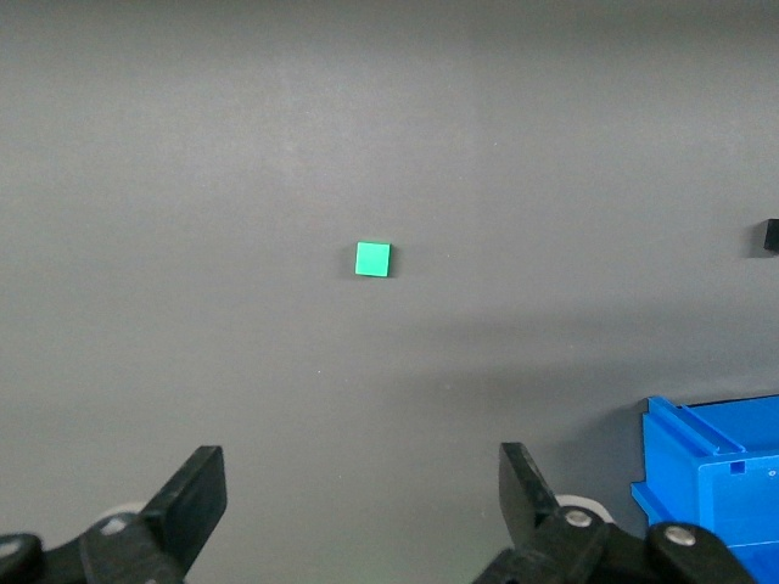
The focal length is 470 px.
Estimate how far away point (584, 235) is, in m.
0.547
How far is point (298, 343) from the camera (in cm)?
57.8
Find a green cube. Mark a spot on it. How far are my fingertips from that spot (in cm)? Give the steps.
Where the fingertips would meet: at (363, 475), depth ~ 16.4 cm
Green cube: at (371, 262), depth ~ 53.3 cm
Forward = object depth - fingertip depth = 53.3 - 16.4 = 36.9 cm
Right of the fingertips ~ -1.4 cm
Down from the fingertips ~ -10.2 cm
Straight-line distance = sqrt(forward**2 + right**2 + down**2) = sqrt(36.9**2 + (-1.4)**2 + (-10.2)**2) = 38.3 cm
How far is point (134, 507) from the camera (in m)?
0.620
